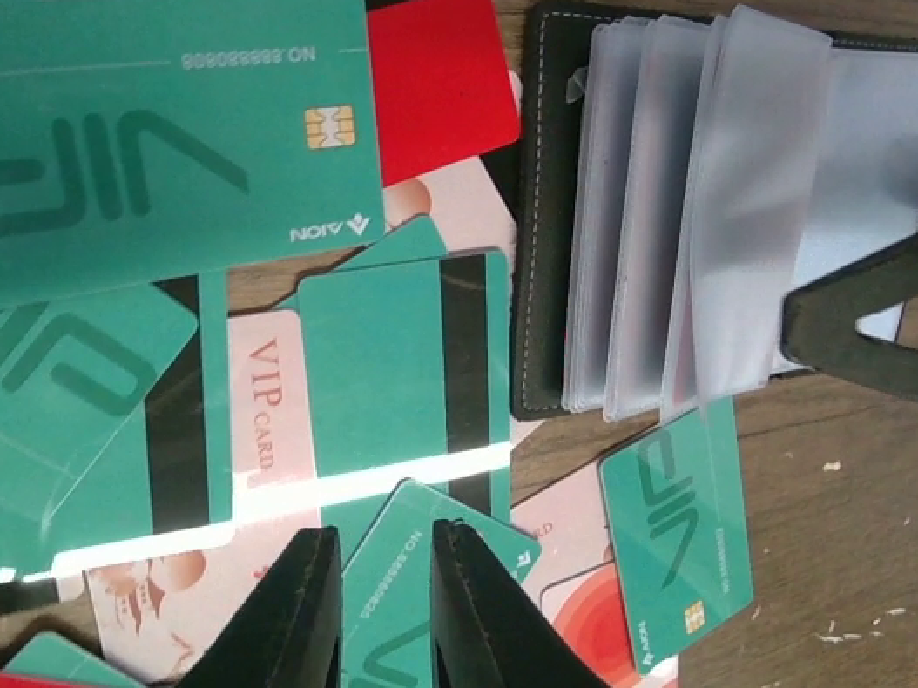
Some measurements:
Is the card holder at [560, 25] on the gripper's right or left side? Answer: Right
Report the distance the card holder at [560, 25] lies ahead of the fingertips along the gripper's heading. Answer: 104 millimeters
